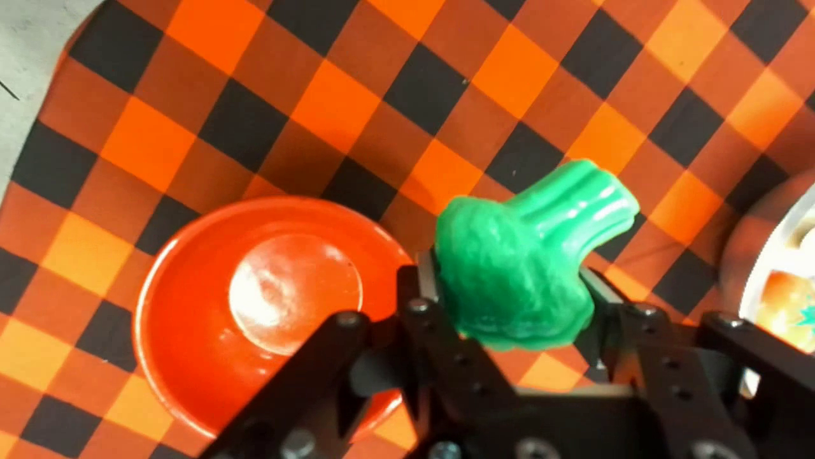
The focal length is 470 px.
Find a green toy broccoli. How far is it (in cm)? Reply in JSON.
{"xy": [538, 259], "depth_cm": 14.1}
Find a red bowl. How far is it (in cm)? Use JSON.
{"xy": [190, 305], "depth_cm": 28.3}
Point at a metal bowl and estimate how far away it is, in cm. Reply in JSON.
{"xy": [770, 255], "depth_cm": 25.7}
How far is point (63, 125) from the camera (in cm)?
27.1
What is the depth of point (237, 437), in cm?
8.3
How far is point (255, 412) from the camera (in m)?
0.088
